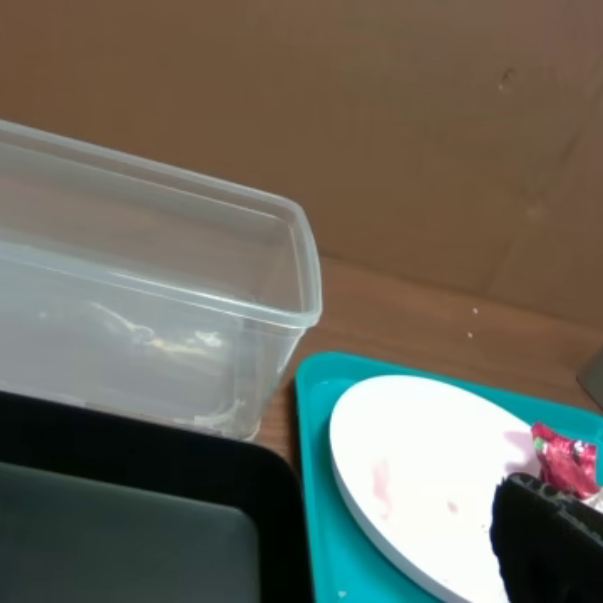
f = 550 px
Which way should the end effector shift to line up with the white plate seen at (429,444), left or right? right
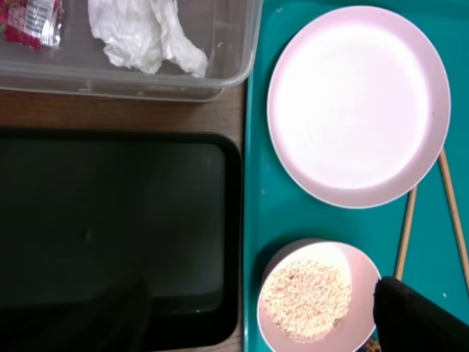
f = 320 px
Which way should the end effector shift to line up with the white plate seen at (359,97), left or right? right
